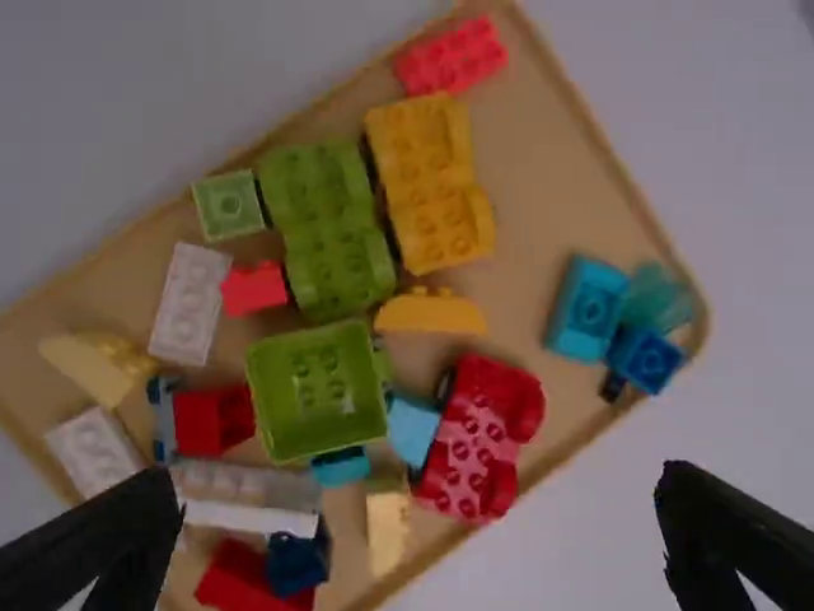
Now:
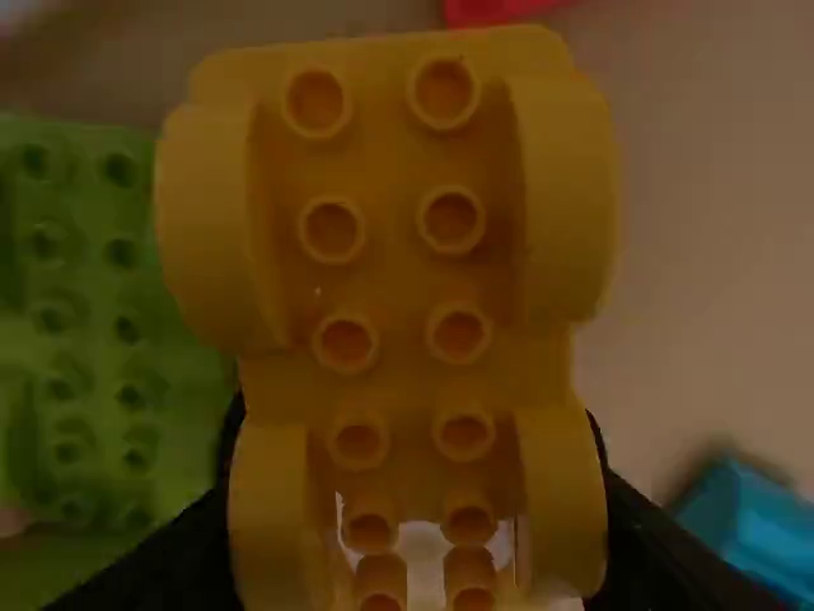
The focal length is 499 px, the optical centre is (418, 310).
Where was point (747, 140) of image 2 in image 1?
[529, 126]
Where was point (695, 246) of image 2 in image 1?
[524, 165]
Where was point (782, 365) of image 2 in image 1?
[574, 206]
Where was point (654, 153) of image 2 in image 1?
[499, 135]
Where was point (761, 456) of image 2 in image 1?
[581, 247]
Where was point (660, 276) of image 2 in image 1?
[516, 179]
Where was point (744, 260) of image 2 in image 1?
[544, 167]
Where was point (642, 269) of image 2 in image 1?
[508, 178]
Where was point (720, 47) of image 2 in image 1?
[509, 98]
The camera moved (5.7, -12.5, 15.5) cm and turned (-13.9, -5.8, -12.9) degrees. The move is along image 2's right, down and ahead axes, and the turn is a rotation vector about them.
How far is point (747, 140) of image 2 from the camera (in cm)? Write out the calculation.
Match in image 1: (529, 126)
Lens distortion: small
With the camera's turn undone = (529, 126) rotated by (13.9, 5.8, 12.9) degrees = (662, 6)
Parallax in y = 6 - 140 = -134 px
Pixels from centre = 6 - 310 = -304 px
Depth = (focal length × move down - pixels from centre × move ahead) / parallax = (499 × (-12.5) - (-304) × 15.5) / (-134) = (-6237.5 - (-4712)) / (-134) = -1525.5 / (-134) = 11.4 cm
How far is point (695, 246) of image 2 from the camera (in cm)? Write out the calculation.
Match in image 1: (524, 165)
Lens distortion: small
With the camera's turn undone = (524, 165) rotated by (13.9, 5.8, 12.9) degrees = (641, 53)
Parallax in y = 53 - 246 = -193 px
Pixels from centre = 53 - 310 = -257 px
Depth = (focal length × move down - pixels from centre × move ahead) / parallax = (499 × (-12.5) - (-257) × 15.5) / (-193) = (-6237.5 - (-3983.5)) / (-193) = -2254 / (-193) = 11.7 cm
